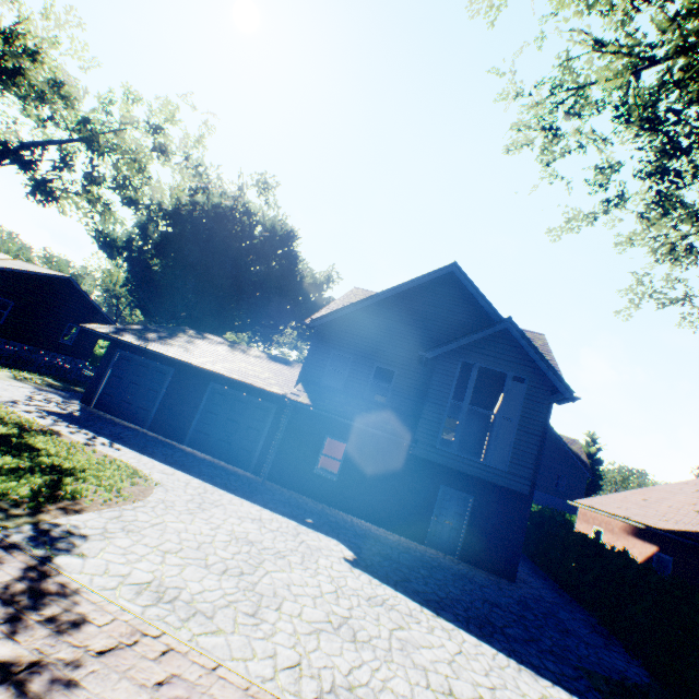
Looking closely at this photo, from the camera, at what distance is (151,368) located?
1688 cm

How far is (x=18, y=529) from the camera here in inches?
213

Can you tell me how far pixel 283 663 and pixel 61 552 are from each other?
12.1 feet

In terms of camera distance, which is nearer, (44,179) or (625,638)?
(625,638)

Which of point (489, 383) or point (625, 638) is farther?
point (489, 383)

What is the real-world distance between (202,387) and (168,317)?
104 feet

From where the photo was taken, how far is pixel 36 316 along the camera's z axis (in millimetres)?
24891

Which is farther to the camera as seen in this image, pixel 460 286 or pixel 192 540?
pixel 460 286

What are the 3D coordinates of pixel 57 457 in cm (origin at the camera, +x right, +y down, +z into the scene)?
(-737, 272, 882)

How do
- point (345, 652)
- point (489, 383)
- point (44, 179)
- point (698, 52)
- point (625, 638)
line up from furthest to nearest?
point (489, 383), point (44, 179), point (625, 638), point (698, 52), point (345, 652)

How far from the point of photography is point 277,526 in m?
9.52

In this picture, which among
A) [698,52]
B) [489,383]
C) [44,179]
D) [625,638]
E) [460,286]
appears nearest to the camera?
[698,52]

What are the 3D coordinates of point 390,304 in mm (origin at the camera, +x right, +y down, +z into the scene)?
(1846, -2043, 15750)

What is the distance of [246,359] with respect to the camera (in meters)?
18.3

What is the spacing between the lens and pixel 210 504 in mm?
9445

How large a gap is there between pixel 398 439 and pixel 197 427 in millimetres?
9103

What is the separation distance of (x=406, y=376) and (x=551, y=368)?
5.29 m

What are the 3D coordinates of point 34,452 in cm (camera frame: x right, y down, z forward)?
(-772, 253, 856)

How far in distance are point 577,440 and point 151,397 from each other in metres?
49.0

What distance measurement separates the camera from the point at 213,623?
486 centimetres

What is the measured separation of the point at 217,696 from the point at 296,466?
10.8m

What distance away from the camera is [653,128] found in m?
10.3

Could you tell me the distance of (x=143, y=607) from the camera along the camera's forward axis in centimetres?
468
